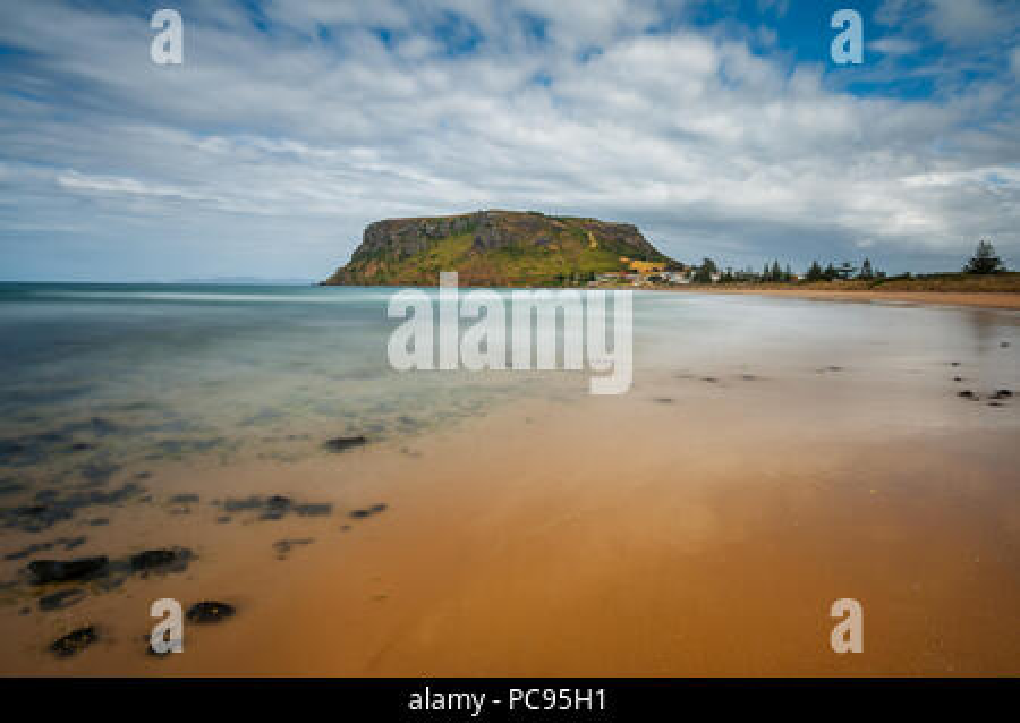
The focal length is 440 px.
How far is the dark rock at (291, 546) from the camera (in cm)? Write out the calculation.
Endpoints: (276, 559), (312, 538)
Real size ≈ 34.3 cm
Size in pixels = √((312 − 276)² + (559 − 538)²) = 42 px
Distance from the camera = focal length × real size / size in pixels = 440 × 34.3 / 42 = 359.3 cm
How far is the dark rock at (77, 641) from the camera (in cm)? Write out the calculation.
Endpoints: (50, 653), (98, 629)
Real size ≈ 31.1 cm
Size in pixels = √((98 − 50)² + (653 − 629)²) = 54 px
Distance from the camera = focal length × real size / size in pixels = 440 × 31.1 / 54 = 253.4 cm
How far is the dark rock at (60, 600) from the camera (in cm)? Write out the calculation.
Endpoints: (37, 605), (84, 592)
Real size ≈ 33.0 cm
Size in pixels = √((84 − 37)² + (605 − 592)²) = 49 px
Distance from the camera = focal length × real size / size in pixels = 440 × 33.0 / 49 = 296.3 cm
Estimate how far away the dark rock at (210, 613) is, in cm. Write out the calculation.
Endpoints: (185, 613), (235, 610)
Real size ≈ 32.4 cm
Size in pixels = √((235 − 185)² + (613 − 610)²) = 50 px
Distance from the camera = focal length × real size / size in pixels = 440 × 32.4 / 50 = 285.1 cm
